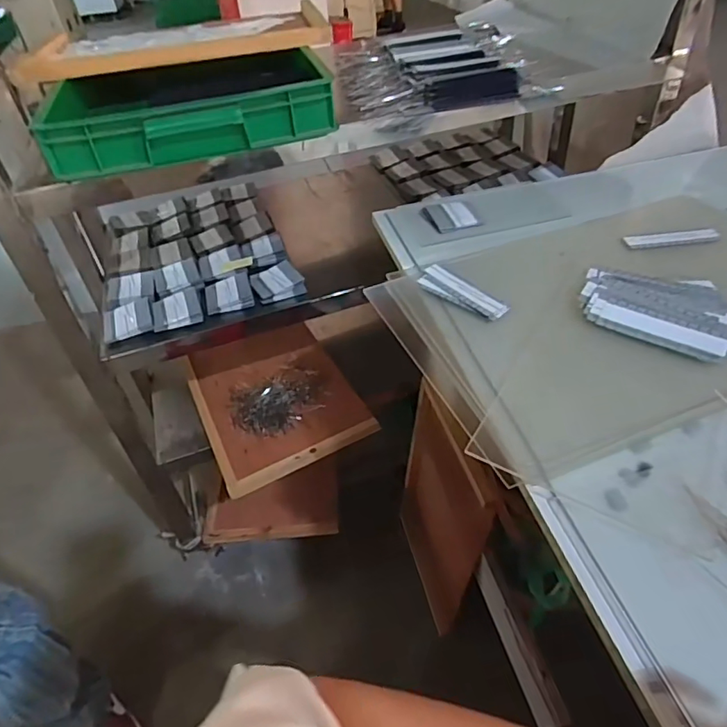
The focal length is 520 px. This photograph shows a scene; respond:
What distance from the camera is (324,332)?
1.235m

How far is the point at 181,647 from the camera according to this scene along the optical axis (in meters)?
1.188

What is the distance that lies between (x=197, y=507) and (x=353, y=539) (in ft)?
1.198

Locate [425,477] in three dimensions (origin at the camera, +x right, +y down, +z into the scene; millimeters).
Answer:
(131, 239, 1108)

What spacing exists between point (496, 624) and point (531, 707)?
122 millimetres

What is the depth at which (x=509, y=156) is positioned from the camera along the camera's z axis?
45.78 inches

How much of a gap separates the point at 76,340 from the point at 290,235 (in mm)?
450

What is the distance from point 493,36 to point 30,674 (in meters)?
1.293

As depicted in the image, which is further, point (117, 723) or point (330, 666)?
point (330, 666)

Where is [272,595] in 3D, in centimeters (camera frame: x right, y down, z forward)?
(-21.1, 53.4, 121.9)

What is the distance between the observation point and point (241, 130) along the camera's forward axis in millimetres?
633

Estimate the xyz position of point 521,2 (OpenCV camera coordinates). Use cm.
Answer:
(34.3, -78.5, 111.4)

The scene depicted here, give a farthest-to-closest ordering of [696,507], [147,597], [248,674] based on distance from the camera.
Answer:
[147,597], [696,507], [248,674]

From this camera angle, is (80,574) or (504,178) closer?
(504,178)

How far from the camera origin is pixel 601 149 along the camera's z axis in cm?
103.8

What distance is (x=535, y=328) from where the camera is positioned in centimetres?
59.4

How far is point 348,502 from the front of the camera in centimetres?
122.3

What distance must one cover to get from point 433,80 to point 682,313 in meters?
0.442

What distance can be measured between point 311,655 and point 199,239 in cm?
93.2

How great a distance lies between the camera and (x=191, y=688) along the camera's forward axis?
3.835ft

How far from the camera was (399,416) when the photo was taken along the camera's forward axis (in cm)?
117.8

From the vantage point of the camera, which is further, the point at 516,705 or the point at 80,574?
the point at 80,574

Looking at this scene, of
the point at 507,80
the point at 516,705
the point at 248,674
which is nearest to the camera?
the point at 248,674
